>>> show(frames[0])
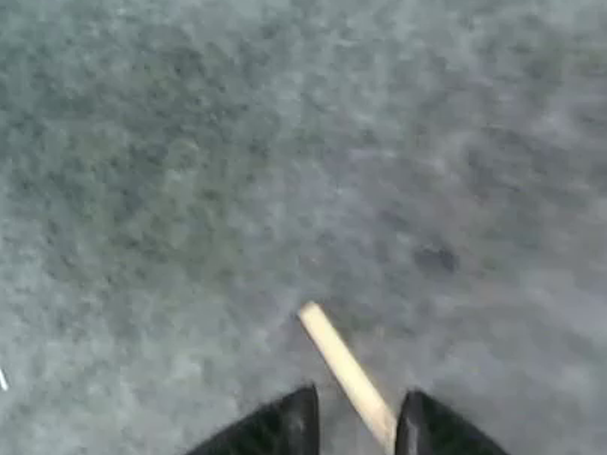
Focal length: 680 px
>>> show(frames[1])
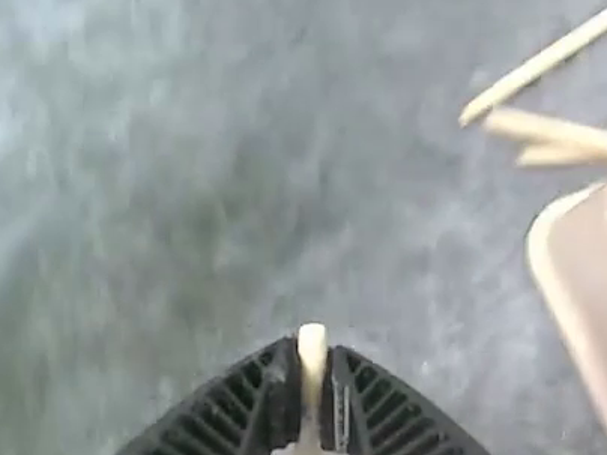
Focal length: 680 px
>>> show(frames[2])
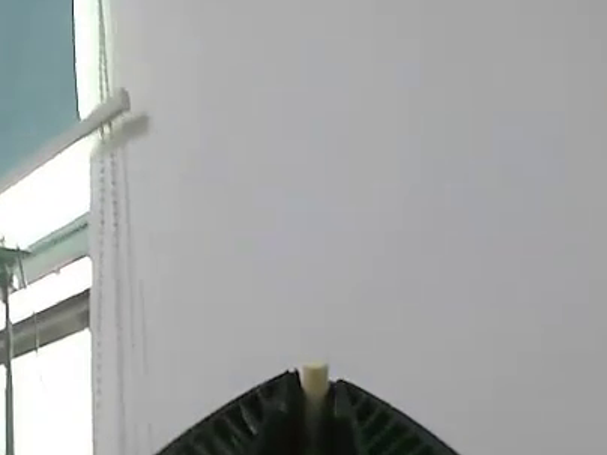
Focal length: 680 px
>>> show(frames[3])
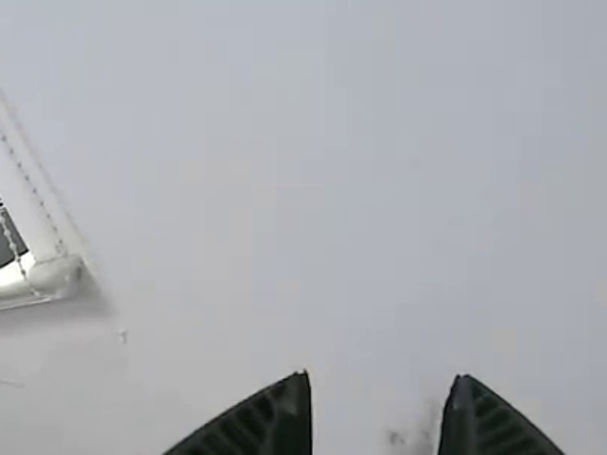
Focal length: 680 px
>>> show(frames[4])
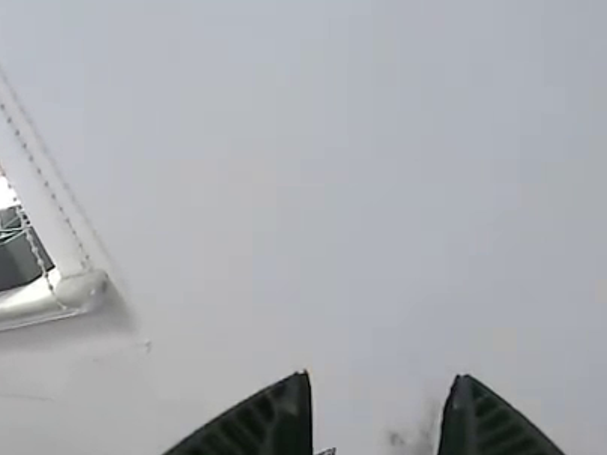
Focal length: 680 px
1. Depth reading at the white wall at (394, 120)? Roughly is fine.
47 cm
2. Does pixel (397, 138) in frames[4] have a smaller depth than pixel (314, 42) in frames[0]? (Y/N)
N
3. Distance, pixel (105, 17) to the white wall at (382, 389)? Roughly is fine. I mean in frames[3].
36 cm
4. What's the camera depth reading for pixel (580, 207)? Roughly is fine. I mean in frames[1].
21 cm
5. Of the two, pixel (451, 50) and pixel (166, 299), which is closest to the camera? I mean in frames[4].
pixel (451, 50)
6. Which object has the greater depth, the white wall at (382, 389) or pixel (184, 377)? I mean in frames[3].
pixel (184, 377)
